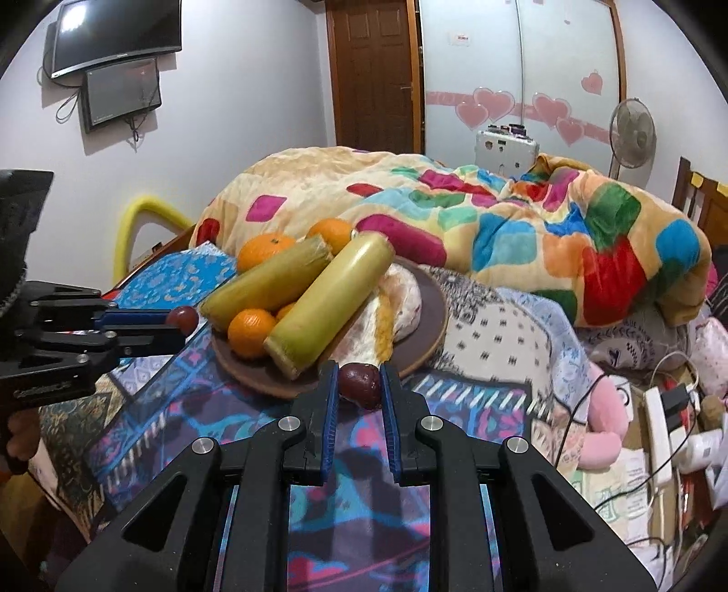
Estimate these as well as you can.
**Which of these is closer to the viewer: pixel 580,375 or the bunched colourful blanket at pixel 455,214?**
Pixel 580,375

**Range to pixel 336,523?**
11.2 centimetres

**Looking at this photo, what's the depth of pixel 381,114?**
218.1 centimetres

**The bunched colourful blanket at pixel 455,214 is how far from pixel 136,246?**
135.9 centimetres

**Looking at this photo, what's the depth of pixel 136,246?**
103.4 centimetres

